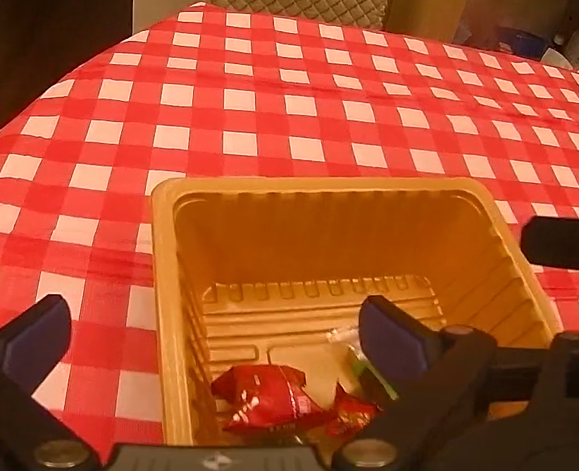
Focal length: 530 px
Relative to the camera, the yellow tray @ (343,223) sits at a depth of 0.31 m.
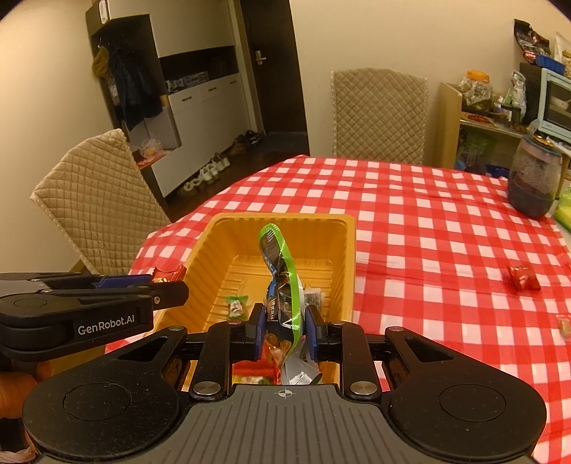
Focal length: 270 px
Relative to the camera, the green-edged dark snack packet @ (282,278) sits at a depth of 0.15 m.
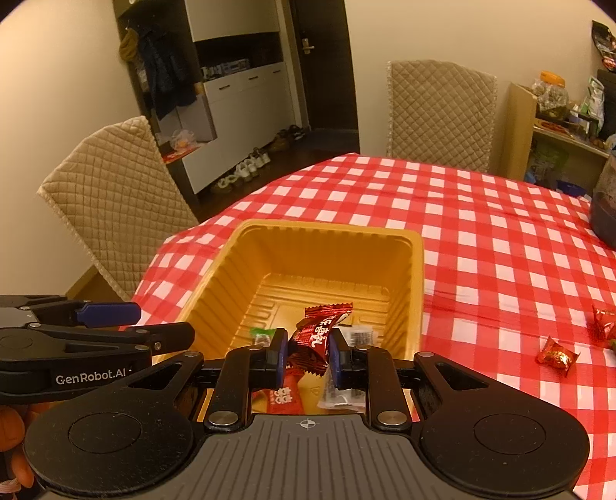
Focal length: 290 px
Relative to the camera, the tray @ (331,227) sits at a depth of 0.31 m.
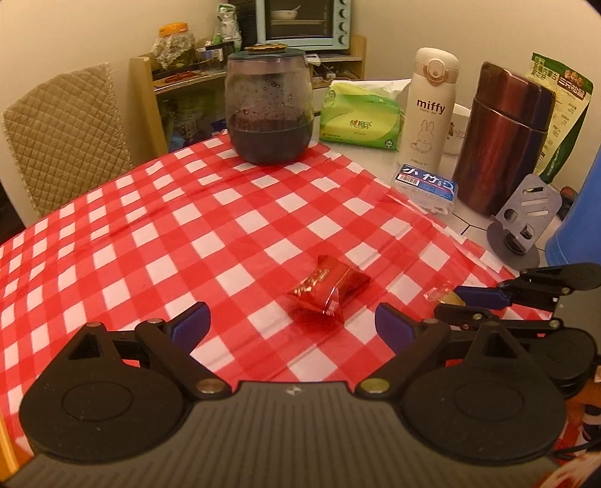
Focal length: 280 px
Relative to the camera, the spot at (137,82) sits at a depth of 0.77 m.
